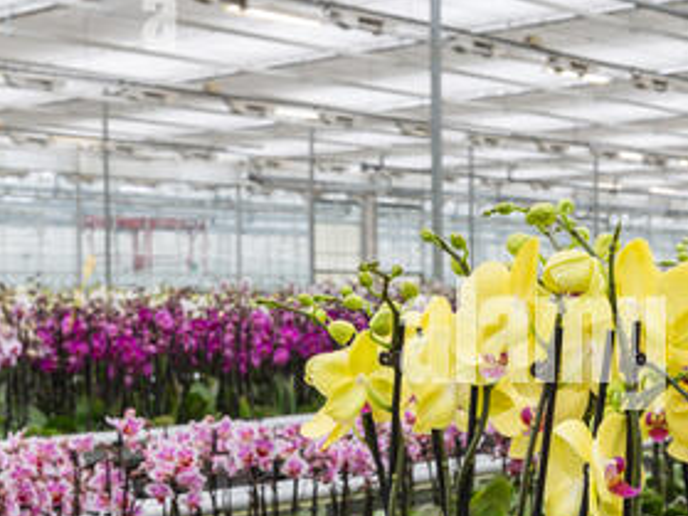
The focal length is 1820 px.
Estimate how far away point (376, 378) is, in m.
1.84
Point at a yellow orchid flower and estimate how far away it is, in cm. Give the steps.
Location: (499, 319)
Edges: (479, 383), (531, 238)
Size in pixels = √((531 − 479)² + (383 − 238)²) = 154 px
Physical size ≈ 14.7 cm
Depth = focal length × physical size / size in pixels = 1820 × 14.7 / 154 = 173.7 cm
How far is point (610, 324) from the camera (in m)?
1.71
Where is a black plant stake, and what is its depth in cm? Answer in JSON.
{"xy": [536, 512], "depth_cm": 178.3}
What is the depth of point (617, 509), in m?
1.75
